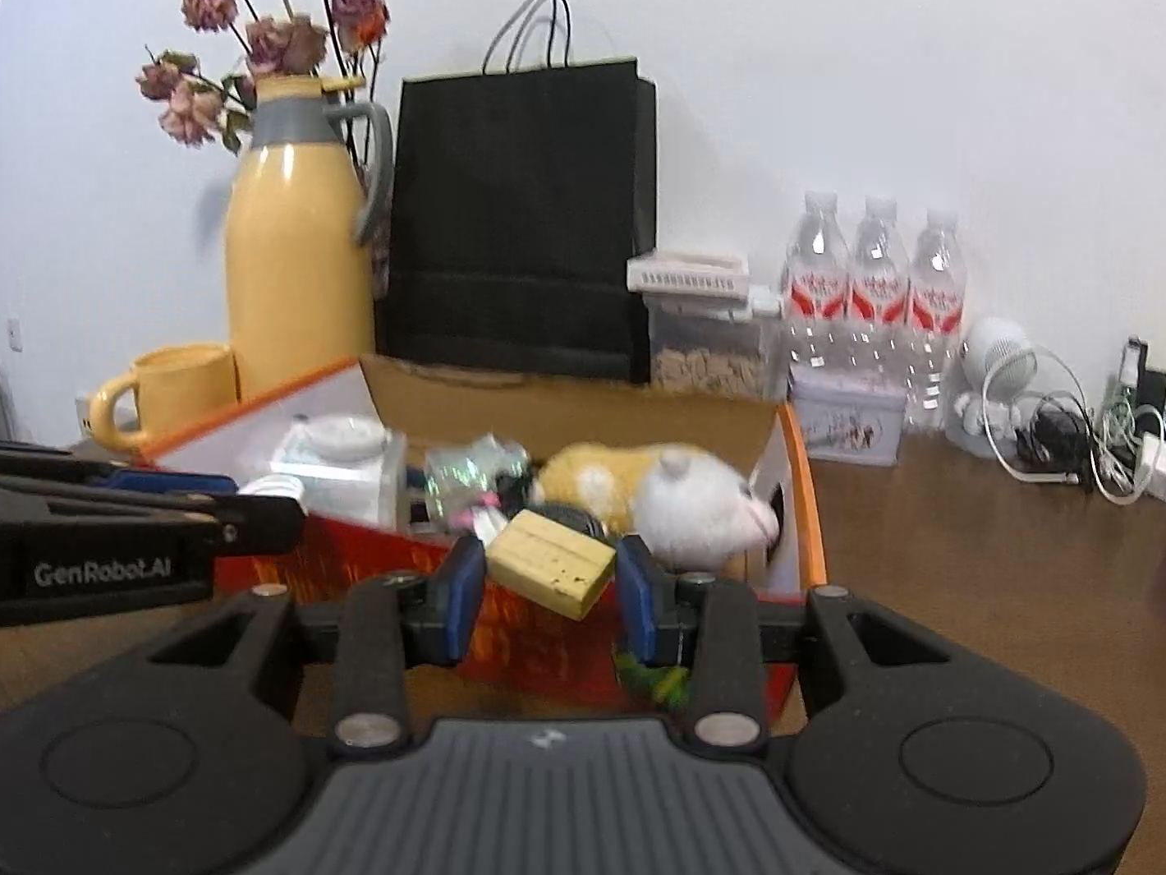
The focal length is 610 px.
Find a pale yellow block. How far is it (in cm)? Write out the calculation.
Position in the image: (542, 560)
Endpoints: (495, 539), (603, 588)
Size in pixels = sqrt((603 - 495)^2 + (588 - 539)^2) = 119 px
Physical size ≈ 2.9 cm
Distance from the camera = focal length * physical size / size in pixels = 610 * 2.9 / 119 = 14.9 cm
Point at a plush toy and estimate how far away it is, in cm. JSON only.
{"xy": [679, 497], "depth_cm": 24.5}
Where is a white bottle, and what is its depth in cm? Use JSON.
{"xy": [816, 260], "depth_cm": 53.4}
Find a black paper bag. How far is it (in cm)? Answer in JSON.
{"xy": [524, 178], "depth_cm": 53.2}
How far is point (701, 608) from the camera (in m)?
0.10
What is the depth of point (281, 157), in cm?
45.4
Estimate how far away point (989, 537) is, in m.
0.34
